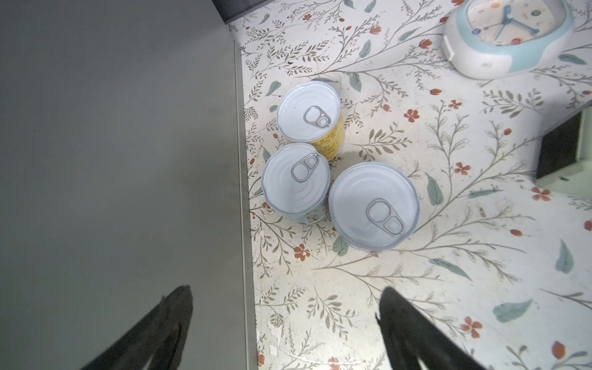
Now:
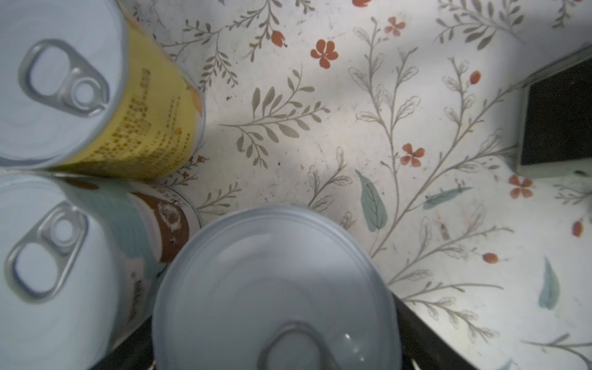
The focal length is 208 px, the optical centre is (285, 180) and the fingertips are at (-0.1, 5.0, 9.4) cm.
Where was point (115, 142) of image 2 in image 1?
[325, 138]
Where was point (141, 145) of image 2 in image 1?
[329, 142]
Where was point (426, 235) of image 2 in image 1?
[469, 212]
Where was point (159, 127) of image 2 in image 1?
[335, 138]
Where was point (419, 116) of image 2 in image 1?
[468, 149]
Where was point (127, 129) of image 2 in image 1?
[330, 134]
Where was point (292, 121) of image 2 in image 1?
[390, 145]
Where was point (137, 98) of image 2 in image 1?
[336, 125]
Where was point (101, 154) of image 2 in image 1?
[320, 142]
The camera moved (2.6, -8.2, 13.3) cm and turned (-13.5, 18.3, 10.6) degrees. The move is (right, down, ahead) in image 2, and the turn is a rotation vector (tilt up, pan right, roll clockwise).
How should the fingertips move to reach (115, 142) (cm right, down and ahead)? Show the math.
Match in image 1: (325, 138)
Lens distortion: small
Corrected for the turn = (325, 138) rotated by (13.5, -18.3, -10.6) degrees = (245, 83)
Parallax in x = 245 - 115 = 130 px
Pixels from centre = 245 - 285 = -40 px
Depth = (focal length × move right - pixels from centre × move ahead) / parallax = (208 × 2.6 - (-40) × 13.3) / 130 = (540.8 - (-532)) / 130 = 1072.8 / 130 = 8.3 cm
Right of the camera = (x - centre x) × depth / focal length = (115 - 285) × 8.3 / 208 = -6.8 cm
Down from the camera = (y - centre y) × depth / focal length = (142 - 180) × 8.3 / 208 = -1.5 cm
From the fingertips = (right, down, depth) - fingertips = (-6.8, -1.5, 8.3) - (-0.1, 5.0, 9.4) = (-6.7, -6.5, -1.1) cm
Is that point where the fingertips would close? no
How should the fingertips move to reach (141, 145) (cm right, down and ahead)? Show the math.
Match in image 1: (329, 142)
Lens distortion: small
Corrected for the turn = (329, 142) rotated by (13.5, -18.3, -10.6) degrees = (250, 87)
Parallax in x = 250 - 141 = 109 px
Pixels from centre = 250 - 285 = -35 px
Depth = (focal length × move right - pixels from centre × move ahead) / parallax = (208 × 2.6 - (-35) × 13.3) / 109 = (540.8 - (-465.5)) / 109 = 1006.3 / 109 = 9.2 cm
Right of the camera ≈ -6.4 cm
Down from the camera ≈ -1.4 cm
From the fingertips = (right, down, depth) - fingertips = (-6.4, -1.4, 9.2) - (-0.1, 5.0, 9.4) = (-6.3, -6.4, -0.2) cm
Is that point where the fingertips would close? no
